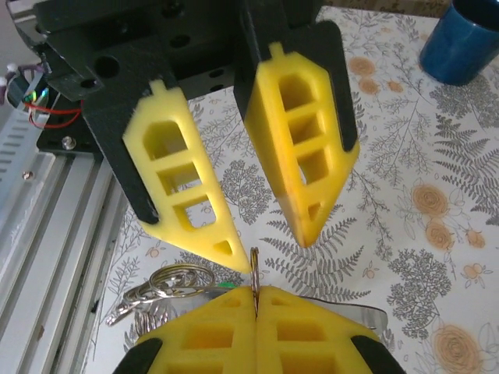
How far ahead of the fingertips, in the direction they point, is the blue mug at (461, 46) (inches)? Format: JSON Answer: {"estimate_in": 13.6}
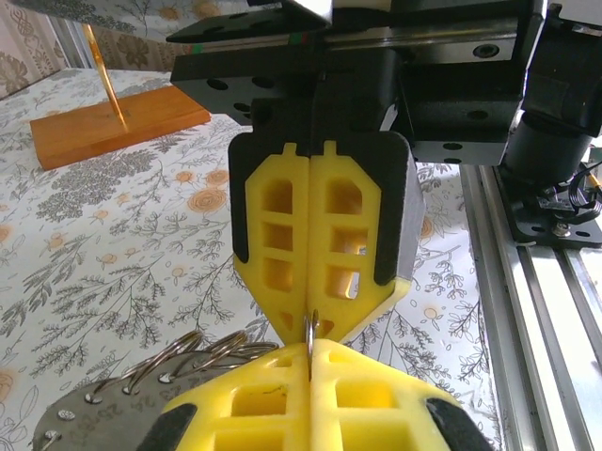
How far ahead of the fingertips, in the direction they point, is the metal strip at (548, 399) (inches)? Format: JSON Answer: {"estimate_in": 3.2}
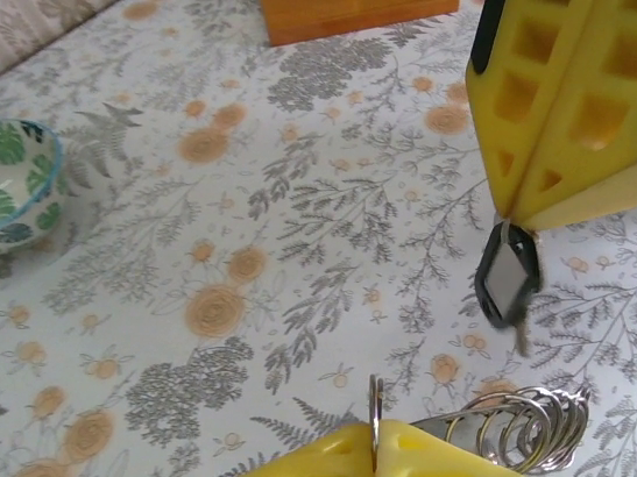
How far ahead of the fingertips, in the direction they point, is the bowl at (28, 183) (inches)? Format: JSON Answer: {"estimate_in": 11.8}
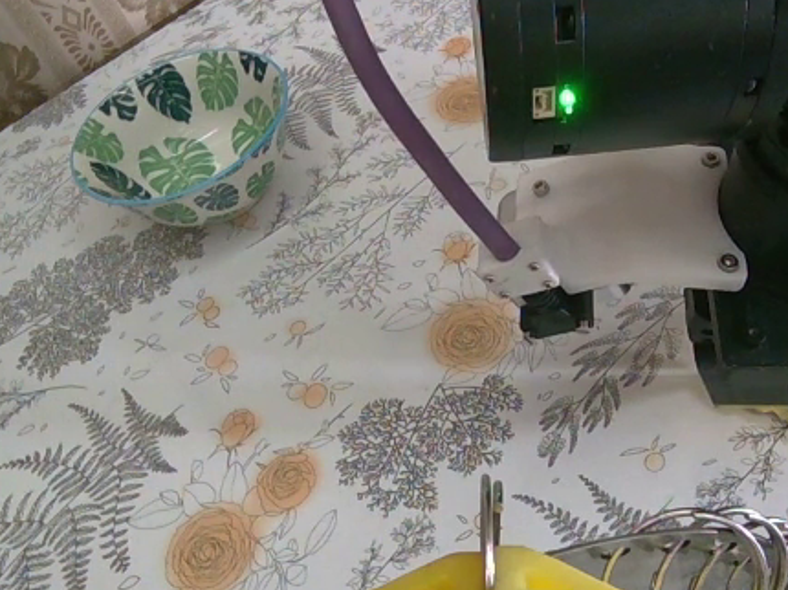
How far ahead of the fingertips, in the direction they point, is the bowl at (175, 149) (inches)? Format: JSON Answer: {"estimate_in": 14.3}
